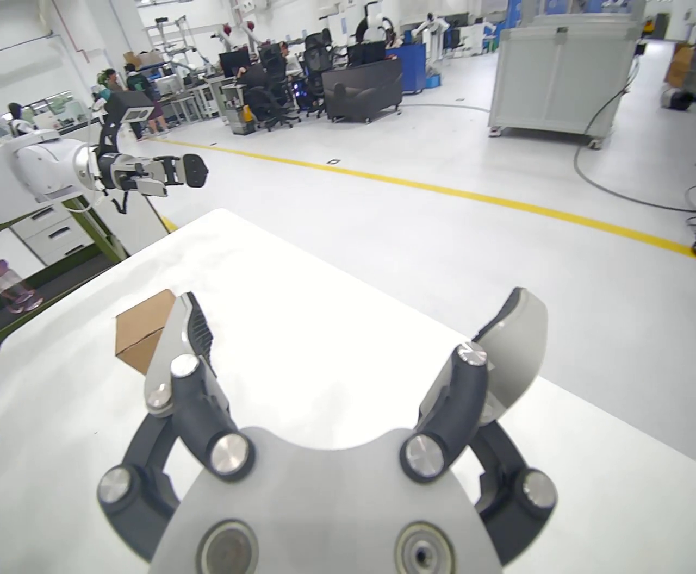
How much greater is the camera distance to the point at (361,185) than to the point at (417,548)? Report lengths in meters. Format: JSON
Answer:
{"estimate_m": 2.110}
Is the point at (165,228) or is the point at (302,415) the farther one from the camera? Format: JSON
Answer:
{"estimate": "point at (165,228)"}
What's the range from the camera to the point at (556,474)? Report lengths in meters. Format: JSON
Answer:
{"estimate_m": 0.222}
